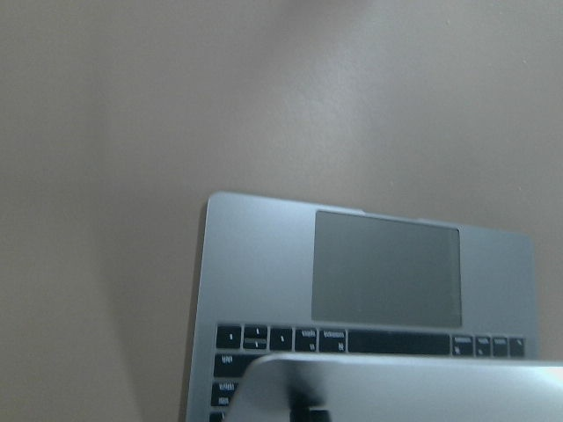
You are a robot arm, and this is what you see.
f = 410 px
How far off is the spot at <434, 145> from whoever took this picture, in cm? 38.0 centimetres.
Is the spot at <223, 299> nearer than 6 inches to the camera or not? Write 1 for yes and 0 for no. 0
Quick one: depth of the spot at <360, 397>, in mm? 154 millimetres.
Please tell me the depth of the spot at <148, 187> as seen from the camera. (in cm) 29.4 centimetres.
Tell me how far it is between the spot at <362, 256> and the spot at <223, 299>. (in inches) 4.6 inches.
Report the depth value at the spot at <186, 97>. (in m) 0.315 metres.
